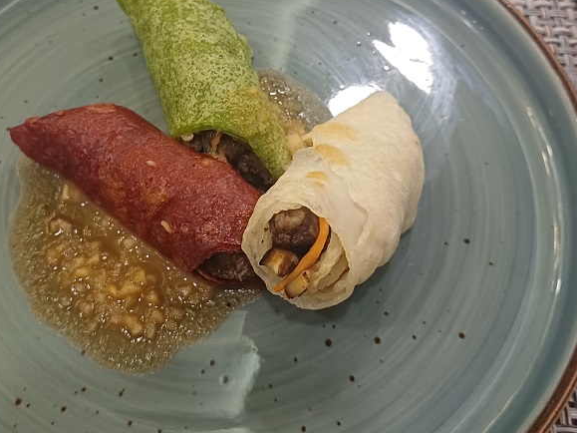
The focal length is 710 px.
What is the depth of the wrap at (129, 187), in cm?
20.9
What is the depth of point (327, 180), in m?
0.186
